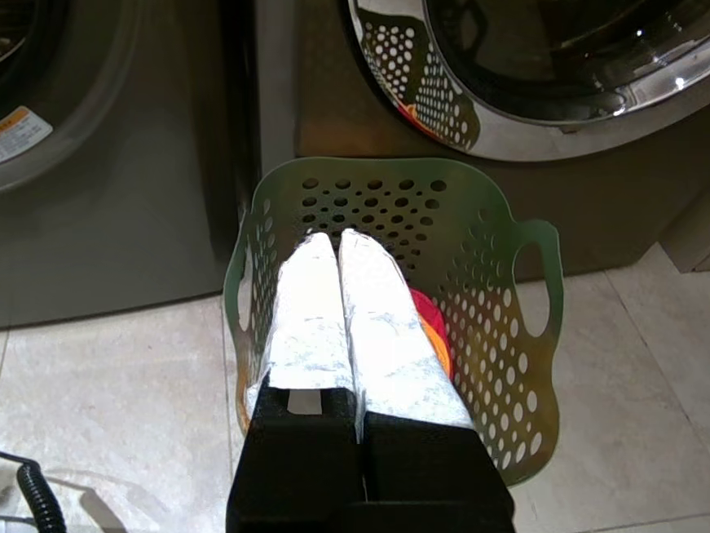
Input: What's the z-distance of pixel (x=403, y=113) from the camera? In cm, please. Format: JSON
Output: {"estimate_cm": 57.5}
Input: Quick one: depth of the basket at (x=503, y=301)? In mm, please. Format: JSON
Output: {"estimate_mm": 605}
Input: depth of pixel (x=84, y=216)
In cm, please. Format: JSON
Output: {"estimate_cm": 64.7}
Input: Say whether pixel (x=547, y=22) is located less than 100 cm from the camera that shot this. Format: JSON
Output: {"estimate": true}
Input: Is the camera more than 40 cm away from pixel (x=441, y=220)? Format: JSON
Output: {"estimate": true}
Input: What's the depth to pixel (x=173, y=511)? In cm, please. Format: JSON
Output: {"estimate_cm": 67.3}
